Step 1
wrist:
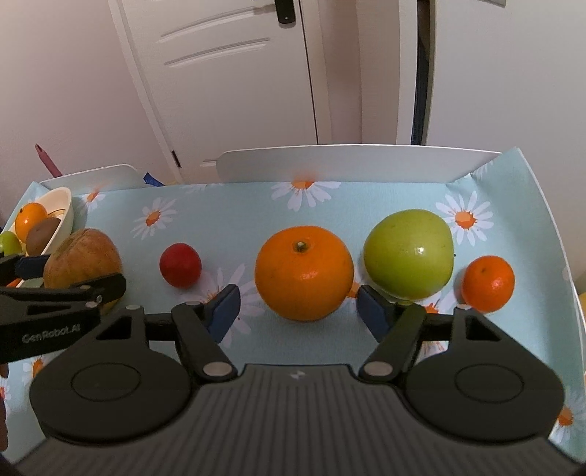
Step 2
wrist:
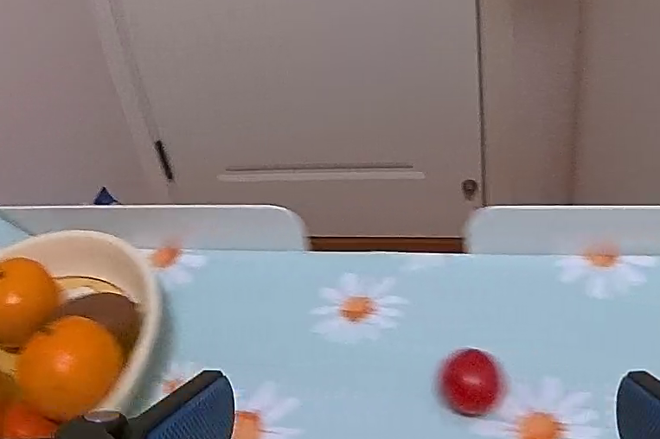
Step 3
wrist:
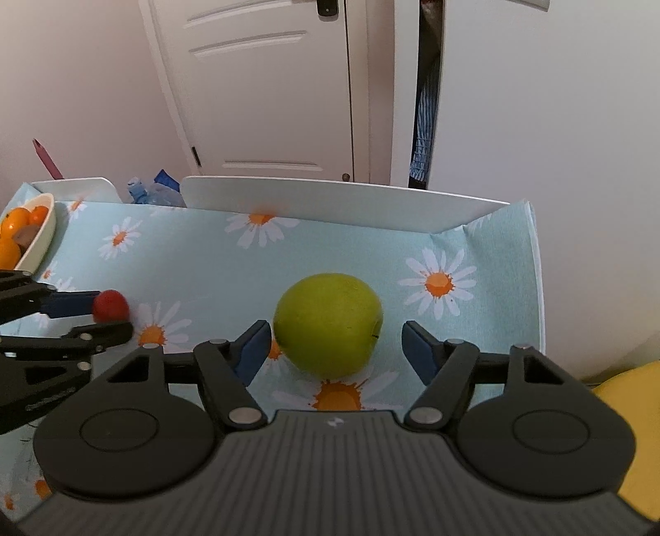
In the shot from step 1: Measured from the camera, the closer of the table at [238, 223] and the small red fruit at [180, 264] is the small red fruit.
